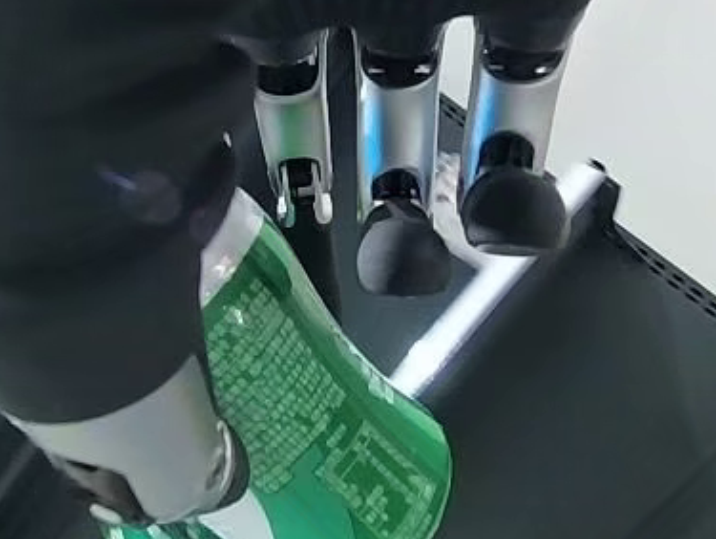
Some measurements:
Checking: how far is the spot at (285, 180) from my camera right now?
14.8 centimetres
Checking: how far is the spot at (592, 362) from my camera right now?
69.3 centimetres
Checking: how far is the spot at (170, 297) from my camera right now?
7.0 centimetres
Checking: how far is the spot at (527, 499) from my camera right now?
71.1 centimetres
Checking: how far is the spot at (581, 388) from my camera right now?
69.6 centimetres
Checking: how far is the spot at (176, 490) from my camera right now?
9.4 centimetres
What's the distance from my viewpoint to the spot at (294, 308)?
12.0 centimetres
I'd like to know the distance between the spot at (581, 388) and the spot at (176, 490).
67.3 centimetres
